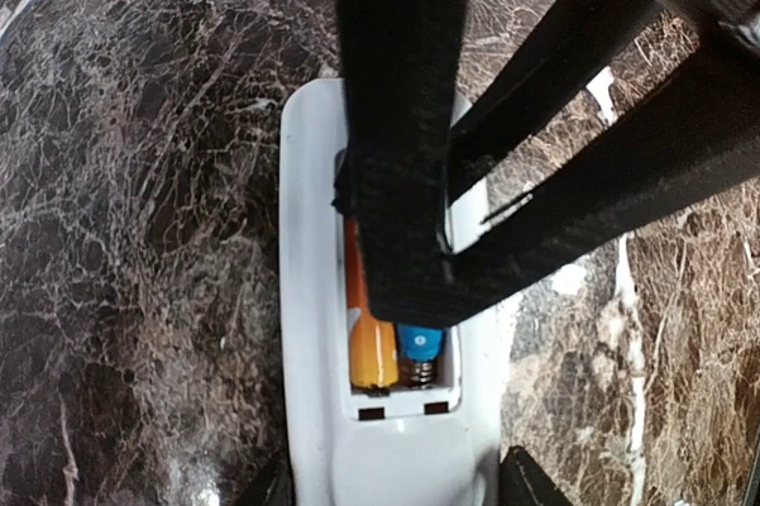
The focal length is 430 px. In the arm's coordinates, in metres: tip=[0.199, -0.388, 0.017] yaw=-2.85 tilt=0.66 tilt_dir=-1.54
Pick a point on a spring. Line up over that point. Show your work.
Spring: pixel (421, 371)
Spot straight below the gripper: (400, 471)
Error right in the picture ≈ 0.003 m
Error up in the picture ≈ 0.025 m
Picture right, in the arm's axes = (cos(yaw), sin(yaw)) = (cos(-2.85), sin(-2.85)) = (-0.958, -0.287)
Picture up, in the arm's axes = (-sin(yaw), cos(yaw)) = (0.287, -0.958)
Move = error right * picture right + error up * picture up = 0.003 * (-0.958, -0.287) + 0.025 * (0.287, -0.958) = (0.004, -0.025) m
Goal = tip + move = (0.199, -0.388) + (0.004, -0.025) = (0.203, -0.413) m
Length of the move = sqrt(0.004^2 + (-0.025)^2) = 0.025 m
Lined up before the move (within 0.02 m)? 0.025 >= 0.02, so no
